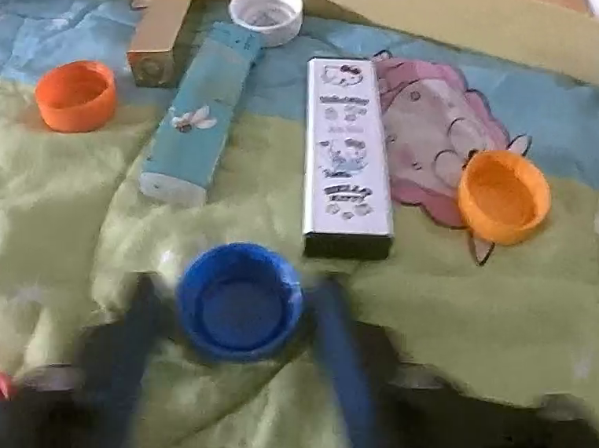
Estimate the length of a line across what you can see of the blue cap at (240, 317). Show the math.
True size: about 3.1 cm
Edges: (240, 242), (240, 363)
Size in the image = 363 - 242 = 121 px
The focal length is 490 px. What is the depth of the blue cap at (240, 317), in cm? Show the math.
Distance = focal length * true size / size in the image = 490 * 3.1 / 121 = 12.6 cm
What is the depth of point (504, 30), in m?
0.181
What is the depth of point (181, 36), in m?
0.186
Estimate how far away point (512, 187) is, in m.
0.141
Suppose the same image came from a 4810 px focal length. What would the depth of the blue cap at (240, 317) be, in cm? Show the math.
Distance = focal length * true size / size in the image = 4810 * 3.1 / 121 = 123.2 cm
